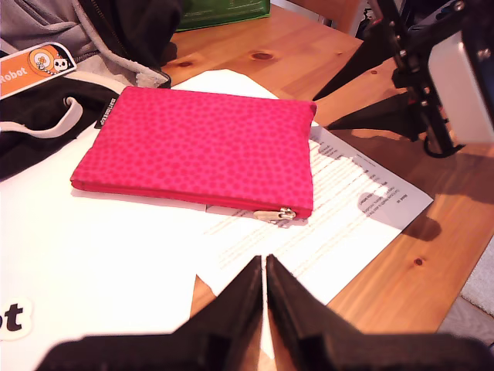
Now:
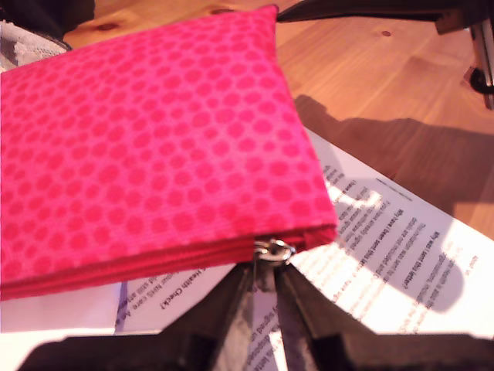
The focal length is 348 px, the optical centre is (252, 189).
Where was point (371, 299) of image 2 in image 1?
[340, 208]
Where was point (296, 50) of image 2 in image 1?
[309, 79]
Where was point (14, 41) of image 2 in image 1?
[137, 71]
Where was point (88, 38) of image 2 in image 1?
[174, 70]
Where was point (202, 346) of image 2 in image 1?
on the gripper
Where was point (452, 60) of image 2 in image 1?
hidden
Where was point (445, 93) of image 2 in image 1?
hidden
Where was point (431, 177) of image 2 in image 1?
[388, 154]
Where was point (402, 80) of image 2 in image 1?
hidden
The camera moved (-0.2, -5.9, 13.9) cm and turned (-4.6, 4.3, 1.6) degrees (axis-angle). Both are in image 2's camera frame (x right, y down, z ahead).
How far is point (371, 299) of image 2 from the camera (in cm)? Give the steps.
Match in image 1: (340, 208)
Lens distortion: small
With the camera's turn undone = (340, 208) rotated by (4.6, -4.3, -1.6) degrees = (313, 178)
Disparity in y = 178 - 299 = -121 px
Pixels from centre = 178 - 189 = -11 px
Depth = (focal length * move down - pixels from centre * move ahead) / disparity = (348 * (-5.9) - (-11) * 13.9) / (-121) = (-2053.2 - (-152.9)) / (-121) = -1900.3 / (-121) = 15.7 cm
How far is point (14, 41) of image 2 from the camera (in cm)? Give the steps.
Match in image 1: (137, 71)
Lens distortion: small
With the camera's turn undone = (137, 71) rotated by (4.6, -4.3, -1.6) degrees = (99, 39)
Disparity in x = 99 - 14 = 85 px
Pixels from centre = 99 - 252 = -153 px
Depth = (focal length * move right - pixels from centre * move ahead) / disparity = (348 * (-0.2) - (-153) * 13.9) / 85 = (-69.6 - (-2126.7)) / 85 = 2057.1 / 85 = 24.2 cm
